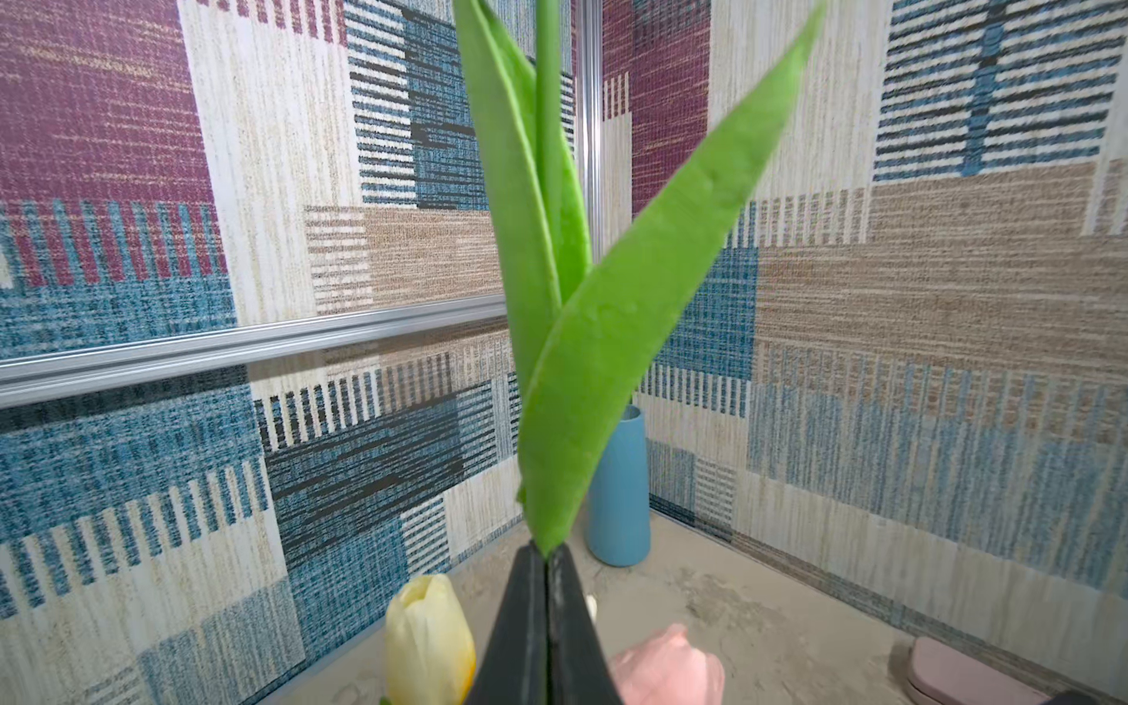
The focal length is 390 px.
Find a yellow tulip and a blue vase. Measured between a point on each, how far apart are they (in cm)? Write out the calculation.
Yellow tulip: at (429, 642), depth ≈ 14.3 cm
Blue vase: at (617, 532), depth ≈ 58.5 cm
Offset across the image ≈ 22.4 cm
Depth offset = 58.5 - 14.3 = 44.2 cm
Distance = sqrt(offset across the image^2 + depth offset^2) = sqrt(22.4^2 + 44.2^2) = 49.6 cm
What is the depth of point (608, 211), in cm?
74.6
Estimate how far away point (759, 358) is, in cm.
60.0
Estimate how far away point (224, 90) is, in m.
0.371
